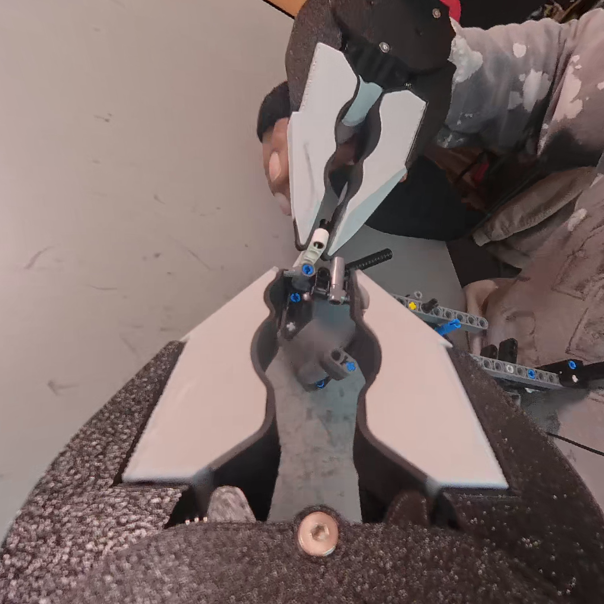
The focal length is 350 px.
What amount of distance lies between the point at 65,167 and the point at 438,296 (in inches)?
11.33

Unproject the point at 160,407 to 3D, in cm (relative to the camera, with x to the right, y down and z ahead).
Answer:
(-3.1, 2.3, 7.7)

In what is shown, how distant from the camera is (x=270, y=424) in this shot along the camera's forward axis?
0.073 meters

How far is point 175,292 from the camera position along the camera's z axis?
0.649 ft

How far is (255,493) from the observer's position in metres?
0.159

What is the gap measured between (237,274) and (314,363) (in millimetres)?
75

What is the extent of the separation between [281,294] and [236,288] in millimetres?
91

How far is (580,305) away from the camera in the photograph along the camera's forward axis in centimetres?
22.2

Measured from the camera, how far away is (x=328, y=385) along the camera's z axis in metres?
0.210

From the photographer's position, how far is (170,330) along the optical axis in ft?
0.608

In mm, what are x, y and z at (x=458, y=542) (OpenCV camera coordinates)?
(23, 35, 49)

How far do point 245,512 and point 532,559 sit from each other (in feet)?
0.147

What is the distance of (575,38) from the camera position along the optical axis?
0.962ft

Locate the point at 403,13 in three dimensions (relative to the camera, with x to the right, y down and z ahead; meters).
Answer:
(0.055, -0.153, 0.187)

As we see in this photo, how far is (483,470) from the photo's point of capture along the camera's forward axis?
0.062m

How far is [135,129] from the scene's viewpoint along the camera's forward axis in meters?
0.251
